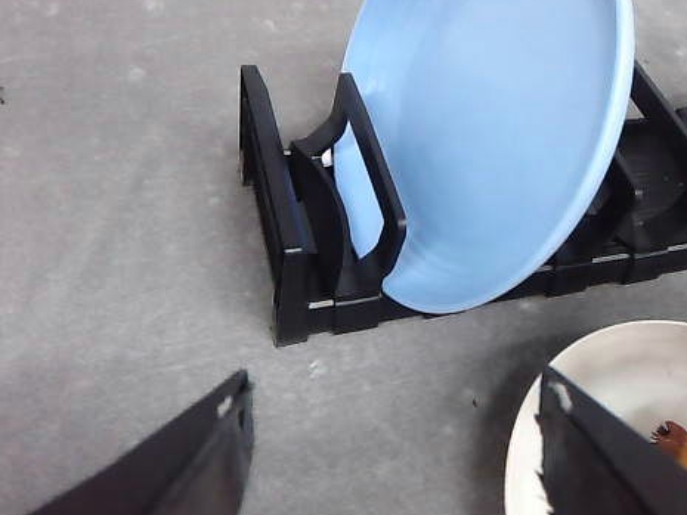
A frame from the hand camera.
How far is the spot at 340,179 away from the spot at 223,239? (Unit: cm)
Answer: ~7.4 centimetres
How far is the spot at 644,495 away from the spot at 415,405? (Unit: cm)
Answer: ~25.7 centimetres
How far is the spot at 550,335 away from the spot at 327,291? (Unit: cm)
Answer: ~12.8 centimetres
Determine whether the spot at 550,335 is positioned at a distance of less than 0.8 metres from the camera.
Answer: yep
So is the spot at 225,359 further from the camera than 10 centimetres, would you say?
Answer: yep
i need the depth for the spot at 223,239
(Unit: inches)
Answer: Close to 14.9 inches.
